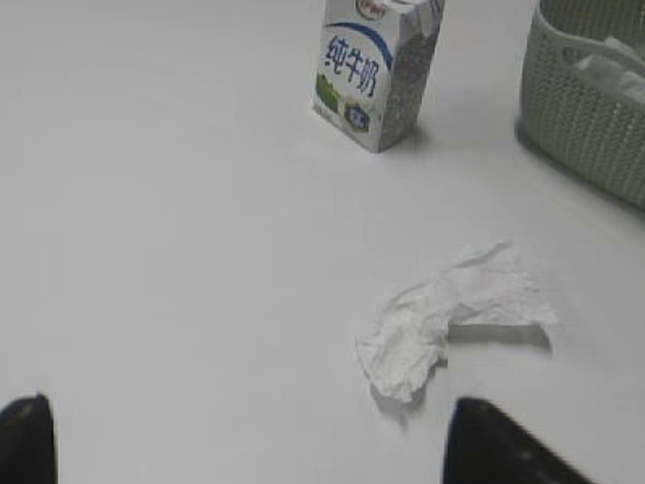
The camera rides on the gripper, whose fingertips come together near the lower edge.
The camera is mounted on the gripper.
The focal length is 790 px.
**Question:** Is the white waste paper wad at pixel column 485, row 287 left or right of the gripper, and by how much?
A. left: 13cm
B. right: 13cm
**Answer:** B

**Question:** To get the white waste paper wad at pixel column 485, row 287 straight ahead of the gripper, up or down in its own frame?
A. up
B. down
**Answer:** B

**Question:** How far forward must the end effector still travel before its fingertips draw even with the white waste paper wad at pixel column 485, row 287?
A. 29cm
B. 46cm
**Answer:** A

